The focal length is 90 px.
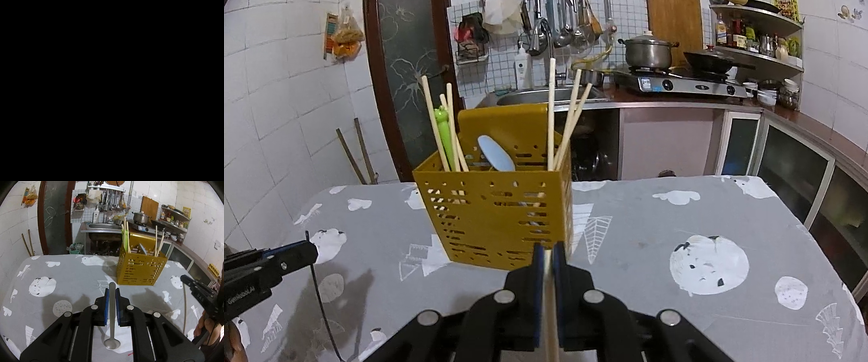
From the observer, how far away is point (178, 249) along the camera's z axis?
116.5 centimetres

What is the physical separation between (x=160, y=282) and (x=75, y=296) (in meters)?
0.339

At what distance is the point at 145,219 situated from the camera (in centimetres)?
105.4

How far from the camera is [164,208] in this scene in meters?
1.230

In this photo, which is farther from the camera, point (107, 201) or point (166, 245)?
point (166, 245)

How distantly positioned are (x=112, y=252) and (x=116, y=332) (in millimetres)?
1340

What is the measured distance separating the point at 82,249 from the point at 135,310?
1.181m

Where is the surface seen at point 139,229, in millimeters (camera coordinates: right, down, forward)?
(362, -545, 1020)

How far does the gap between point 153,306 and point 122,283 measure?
0.445 ft

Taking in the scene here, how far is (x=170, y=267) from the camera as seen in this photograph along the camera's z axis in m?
0.444

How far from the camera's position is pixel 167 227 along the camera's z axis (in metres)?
1.122

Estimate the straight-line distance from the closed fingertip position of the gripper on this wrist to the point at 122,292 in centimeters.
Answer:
15.3

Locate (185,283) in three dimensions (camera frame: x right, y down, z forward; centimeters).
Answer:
(18.9, 3.7, 16.1)

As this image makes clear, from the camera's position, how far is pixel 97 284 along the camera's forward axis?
283 mm

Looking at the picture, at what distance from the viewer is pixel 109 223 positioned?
126.7 cm

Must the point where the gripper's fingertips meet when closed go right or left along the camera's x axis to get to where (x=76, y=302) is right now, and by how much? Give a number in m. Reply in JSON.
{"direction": "left", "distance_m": 0.101}

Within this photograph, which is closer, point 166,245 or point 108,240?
point 108,240

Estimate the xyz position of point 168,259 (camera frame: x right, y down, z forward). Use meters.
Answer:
(1.108, -0.210, 1.423)

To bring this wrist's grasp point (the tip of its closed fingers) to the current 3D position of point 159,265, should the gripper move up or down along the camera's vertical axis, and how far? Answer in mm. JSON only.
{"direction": "up", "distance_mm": 50}

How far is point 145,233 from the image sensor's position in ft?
3.518

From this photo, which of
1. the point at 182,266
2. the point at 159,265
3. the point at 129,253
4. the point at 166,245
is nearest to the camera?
the point at 129,253

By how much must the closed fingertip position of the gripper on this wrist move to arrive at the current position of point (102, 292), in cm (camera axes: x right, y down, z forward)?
(-3.0, 3.7, 13.0)

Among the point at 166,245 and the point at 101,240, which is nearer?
the point at 101,240

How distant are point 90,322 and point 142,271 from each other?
24.5cm

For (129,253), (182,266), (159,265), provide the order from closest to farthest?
(129,253)
(159,265)
(182,266)

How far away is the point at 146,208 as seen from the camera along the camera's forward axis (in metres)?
1.253

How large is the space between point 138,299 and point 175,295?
185mm
